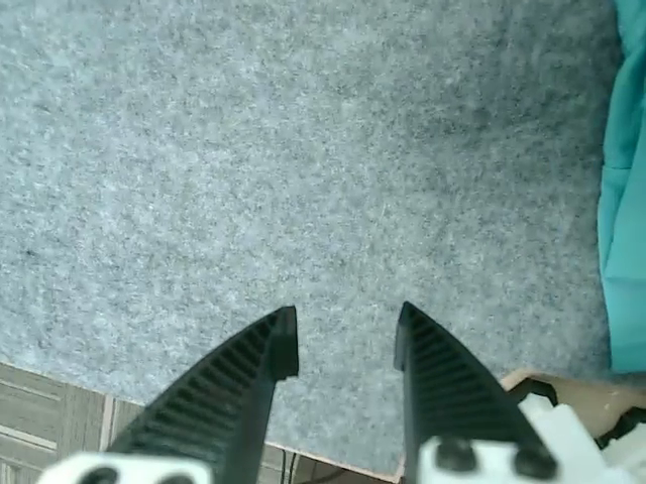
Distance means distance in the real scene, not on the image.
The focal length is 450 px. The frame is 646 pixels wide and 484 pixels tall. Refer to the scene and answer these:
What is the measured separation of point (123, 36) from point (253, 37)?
64 millimetres

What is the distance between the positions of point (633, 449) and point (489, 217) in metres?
0.137

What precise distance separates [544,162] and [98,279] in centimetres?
23.7

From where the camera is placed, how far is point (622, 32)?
182mm

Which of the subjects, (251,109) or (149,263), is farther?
(149,263)

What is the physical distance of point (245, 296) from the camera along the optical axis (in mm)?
245

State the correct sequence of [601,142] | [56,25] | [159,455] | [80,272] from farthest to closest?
[80,272] → [56,25] → [601,142] → [159,455]

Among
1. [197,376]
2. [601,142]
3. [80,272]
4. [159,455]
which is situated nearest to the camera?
[159,455]

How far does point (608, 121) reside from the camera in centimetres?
18.8

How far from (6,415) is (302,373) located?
1.204 metres

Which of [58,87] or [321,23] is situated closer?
[321,23]

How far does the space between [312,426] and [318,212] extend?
4.89 inches

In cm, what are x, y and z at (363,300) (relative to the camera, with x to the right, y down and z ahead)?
(2.2, 3.0, 23.6)

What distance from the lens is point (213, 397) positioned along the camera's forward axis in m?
0.094

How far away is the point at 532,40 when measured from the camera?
194mm

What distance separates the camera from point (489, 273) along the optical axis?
0.220 metres

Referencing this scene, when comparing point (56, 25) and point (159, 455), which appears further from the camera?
point (56, 25)

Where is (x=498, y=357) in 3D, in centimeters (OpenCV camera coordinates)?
(8.8, 5.7, 22.7)

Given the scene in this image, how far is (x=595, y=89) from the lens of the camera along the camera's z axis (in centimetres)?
19.5

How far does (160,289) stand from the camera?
0.251 meters

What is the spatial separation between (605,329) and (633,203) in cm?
6.2

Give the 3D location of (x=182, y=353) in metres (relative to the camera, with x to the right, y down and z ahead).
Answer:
(-0.079, 0.063, 0.260)

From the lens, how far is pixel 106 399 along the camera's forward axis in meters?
1.069
